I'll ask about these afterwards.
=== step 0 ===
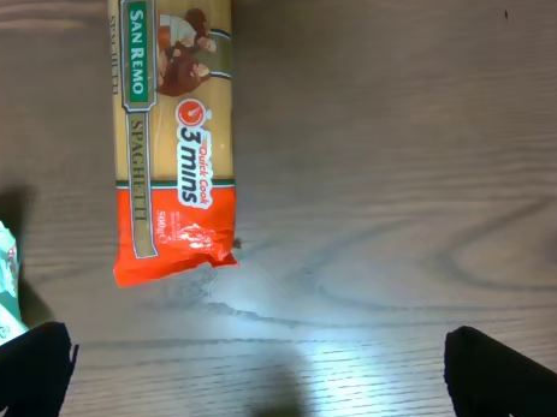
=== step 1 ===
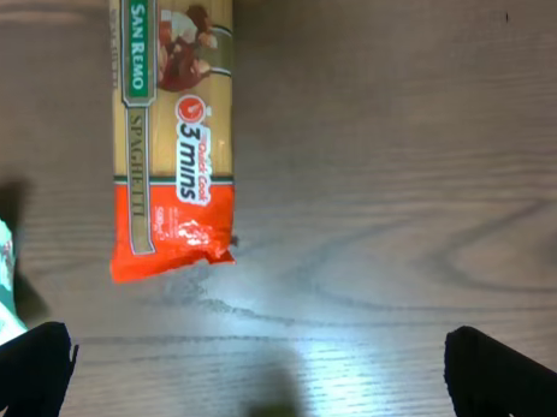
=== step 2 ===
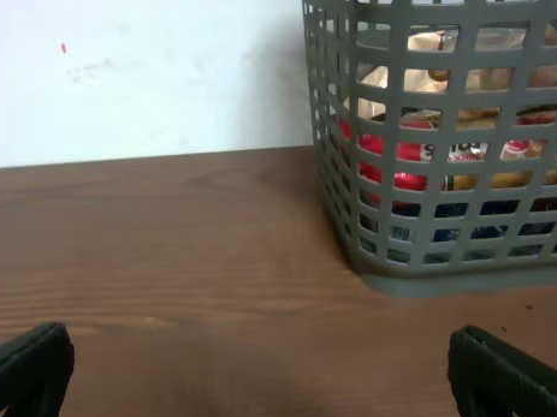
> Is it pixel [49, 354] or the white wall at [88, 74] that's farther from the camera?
white wall at [88, 74]
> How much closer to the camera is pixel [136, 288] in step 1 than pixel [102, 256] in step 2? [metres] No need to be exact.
0.09
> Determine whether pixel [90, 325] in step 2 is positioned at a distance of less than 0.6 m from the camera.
Yes
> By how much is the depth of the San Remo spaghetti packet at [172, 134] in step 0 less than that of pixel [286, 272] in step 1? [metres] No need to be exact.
0.05
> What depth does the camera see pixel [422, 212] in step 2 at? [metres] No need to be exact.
0.28
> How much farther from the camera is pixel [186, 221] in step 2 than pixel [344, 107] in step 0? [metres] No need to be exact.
0.14
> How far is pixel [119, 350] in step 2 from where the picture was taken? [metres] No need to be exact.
0.29
